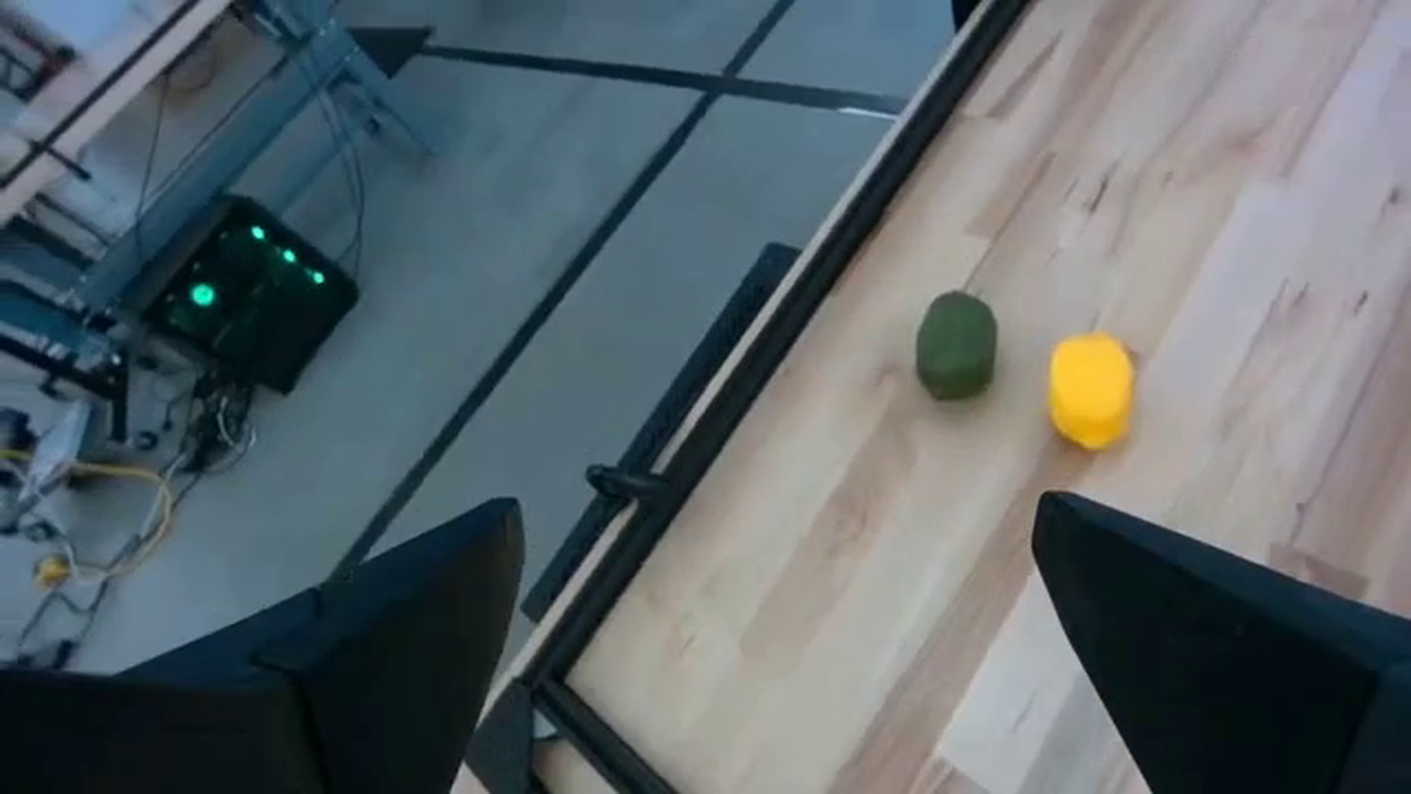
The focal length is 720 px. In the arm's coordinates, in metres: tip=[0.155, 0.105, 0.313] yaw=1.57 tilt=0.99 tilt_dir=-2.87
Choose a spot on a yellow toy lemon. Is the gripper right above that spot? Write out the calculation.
Yellow toy lemon: pixel (1090, 367)
Going straight down, the gripper lands at: (984, 774)
Gap right in the picture: about 0.104 m
Gap up in the picture: about 0.197 m
Picture right, in the arm's axes = (cos(yaw), sin(yaw)) = (cos(1.57), sin(1.57)) = (0.001, 1.000)
Picture up, in the arm's axes = (-sin(yaw), cos(yaw)) = (-1.000, 0.001)
Move = gap right * picture right + gap up * picture up = 0.104 * (0.001, 1.000) + 0.197 * (-1.000, 0.001) = (-0.197, 0.104) m
Target = tip + move = (0.155, 0.105) + (-0.197, 0.104) = (-0.042, 0.209) m
Length of the move = sqrt((-0.197)^2 + 0.104^2) = 0.223 m
Lined up (within 0.02 m)? 0.223 >= 0.02, so no
